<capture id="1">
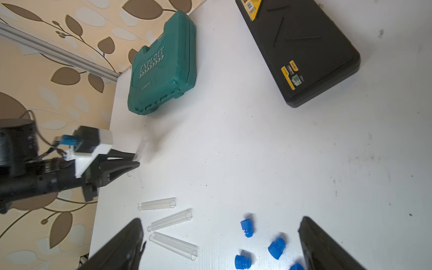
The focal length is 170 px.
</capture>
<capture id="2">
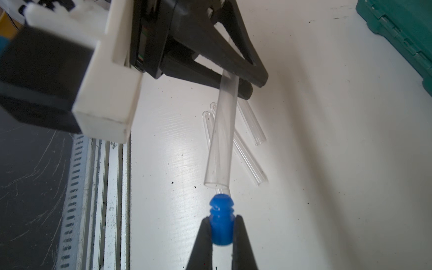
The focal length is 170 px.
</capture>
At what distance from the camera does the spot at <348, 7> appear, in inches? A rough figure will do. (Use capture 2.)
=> About 12 in from the camera.
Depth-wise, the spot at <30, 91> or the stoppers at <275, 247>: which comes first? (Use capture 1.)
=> The stoppers at <275, 247>, I think.
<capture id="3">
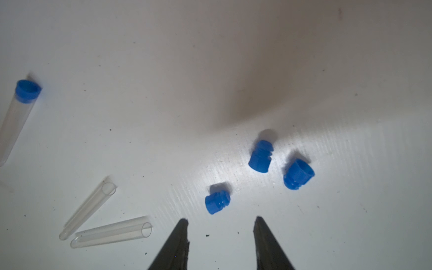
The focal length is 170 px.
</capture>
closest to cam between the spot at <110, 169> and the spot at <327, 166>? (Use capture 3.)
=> The spot at <327, 166> is closest.
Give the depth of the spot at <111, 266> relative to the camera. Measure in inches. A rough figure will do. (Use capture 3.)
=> It's roughly 10 in from the lens.
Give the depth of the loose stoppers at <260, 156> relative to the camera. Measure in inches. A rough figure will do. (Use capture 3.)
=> The loose stoppers at <260, 156> sits about 5 in away.
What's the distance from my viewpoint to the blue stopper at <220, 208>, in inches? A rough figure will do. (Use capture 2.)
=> 3 in or so.
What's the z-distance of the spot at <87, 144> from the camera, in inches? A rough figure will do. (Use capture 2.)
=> Looks like 13 in.
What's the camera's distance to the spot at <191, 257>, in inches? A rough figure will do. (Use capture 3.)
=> About 8 in from the camera.
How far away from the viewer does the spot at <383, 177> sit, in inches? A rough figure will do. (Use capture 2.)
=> I'd estimate 8 in.
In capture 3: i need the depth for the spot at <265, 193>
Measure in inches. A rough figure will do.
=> Roughly 6 in from the viewpoint.
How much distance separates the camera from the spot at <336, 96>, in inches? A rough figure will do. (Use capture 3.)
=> The spot at <336, 96> sits about 5 in away.
